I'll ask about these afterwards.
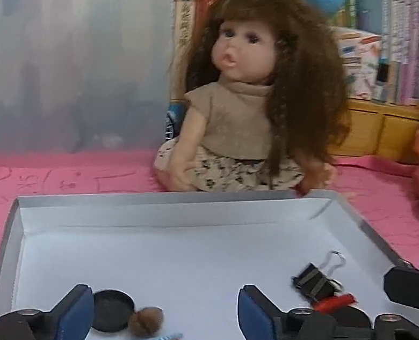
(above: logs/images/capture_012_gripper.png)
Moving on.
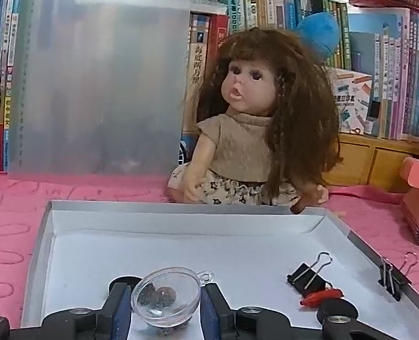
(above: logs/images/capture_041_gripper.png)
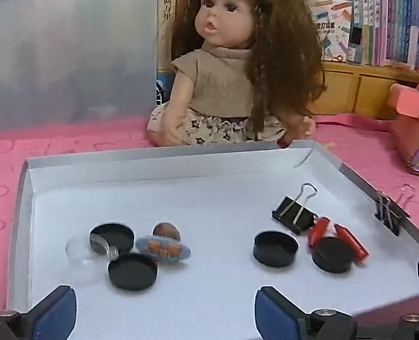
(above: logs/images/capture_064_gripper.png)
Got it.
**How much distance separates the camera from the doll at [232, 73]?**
Estimated at 17.5 inches.

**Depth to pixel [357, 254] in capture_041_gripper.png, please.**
The camera is 15.1 inches from pixel [357, 254] in capture_041_gripper.png.

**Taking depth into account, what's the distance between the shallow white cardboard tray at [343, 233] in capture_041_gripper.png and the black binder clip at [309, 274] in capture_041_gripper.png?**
~3.6 inches

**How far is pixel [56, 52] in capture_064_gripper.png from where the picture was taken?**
Roughly 18.0 inches from the viewpoint.

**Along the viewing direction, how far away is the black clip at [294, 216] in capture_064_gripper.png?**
I'd estimate 13.4 inches.

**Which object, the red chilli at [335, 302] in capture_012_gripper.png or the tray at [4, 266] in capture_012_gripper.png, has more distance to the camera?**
The red chilli is further.

